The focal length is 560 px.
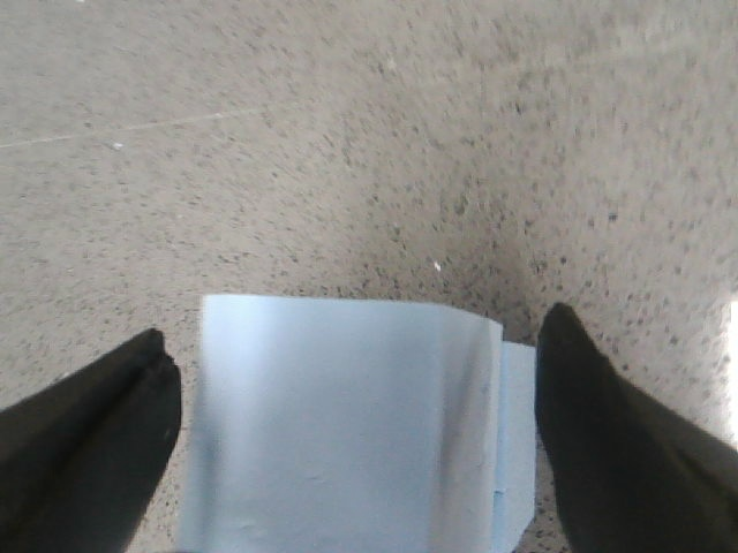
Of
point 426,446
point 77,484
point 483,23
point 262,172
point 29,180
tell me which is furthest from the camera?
point 29,180

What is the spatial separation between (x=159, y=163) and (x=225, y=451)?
8.79 inches

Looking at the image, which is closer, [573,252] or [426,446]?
[426,446]

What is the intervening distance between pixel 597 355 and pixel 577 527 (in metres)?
0.027

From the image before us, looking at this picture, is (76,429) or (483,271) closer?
(76,429)

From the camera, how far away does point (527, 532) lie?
202 mm

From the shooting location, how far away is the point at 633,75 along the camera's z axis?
0.214 m

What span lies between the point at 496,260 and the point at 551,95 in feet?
0.227

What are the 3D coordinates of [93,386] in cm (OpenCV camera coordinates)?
(-3.8, 1.9, 7.9)

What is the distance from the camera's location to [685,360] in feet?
0.628

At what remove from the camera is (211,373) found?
12.5 centimetres

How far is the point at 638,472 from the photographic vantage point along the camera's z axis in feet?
0.250

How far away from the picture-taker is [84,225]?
1.055 feet

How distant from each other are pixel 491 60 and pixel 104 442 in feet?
0.691

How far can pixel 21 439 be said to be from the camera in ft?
0.217

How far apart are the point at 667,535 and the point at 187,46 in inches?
12.42

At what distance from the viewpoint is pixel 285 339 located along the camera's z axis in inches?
4.69

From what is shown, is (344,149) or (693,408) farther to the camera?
(344,149)

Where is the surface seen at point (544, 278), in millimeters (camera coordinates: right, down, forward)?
(66, 10, 214)

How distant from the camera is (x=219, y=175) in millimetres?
288

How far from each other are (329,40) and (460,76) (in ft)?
0.235

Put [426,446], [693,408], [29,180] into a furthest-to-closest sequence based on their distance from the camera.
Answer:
1. [29,180]
2. [693,408]
3. [426,446]

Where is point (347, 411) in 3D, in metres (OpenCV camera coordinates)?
(-0.004, 0.031, 0.110)
